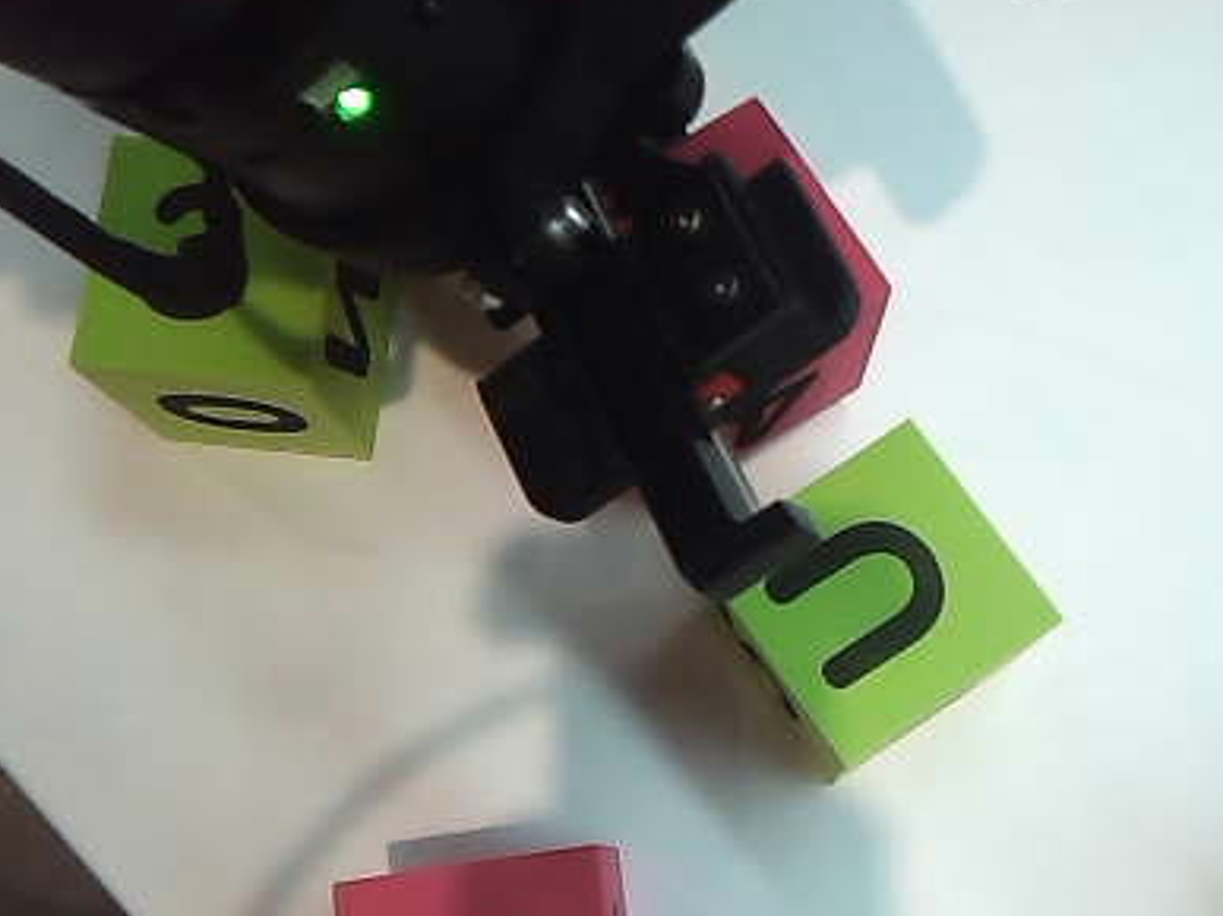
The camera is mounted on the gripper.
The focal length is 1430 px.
Width-wise, the lime green cube at (x=911, y=601) comes in at 5.2 cm.
Looking through the camera, the lime green cube at (x=911, y=601) is about 27.8 cm away.
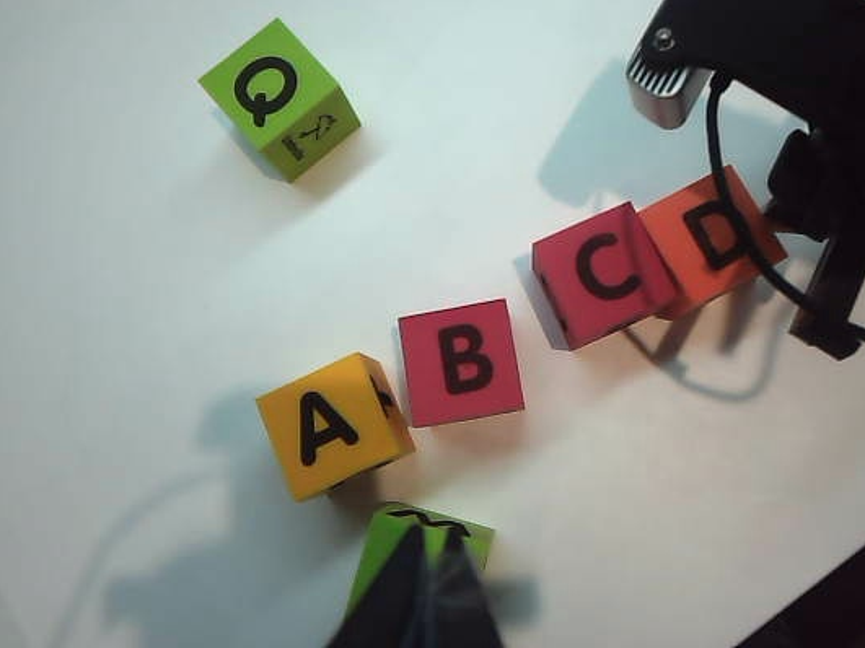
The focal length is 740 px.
Width-wise, the block at (x=292, y=111) comes in at 6.8 cm.
Looking through the camera, the cube at (x=460, y=350) is about 33.7 cm away.
